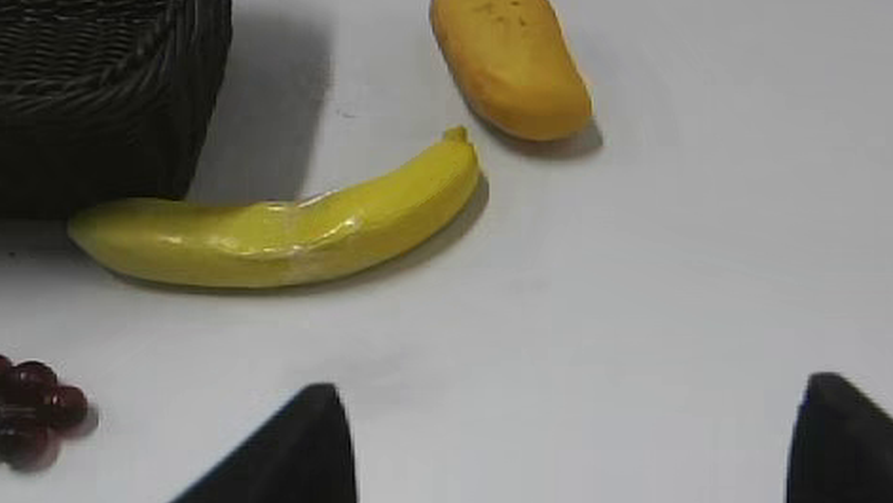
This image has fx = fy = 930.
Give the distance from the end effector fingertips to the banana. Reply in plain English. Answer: The distance from the fingertips to the banana is 29.9 cm.
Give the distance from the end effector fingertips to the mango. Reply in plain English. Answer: The distance from the fingertips to the mango is 34.5 cm.
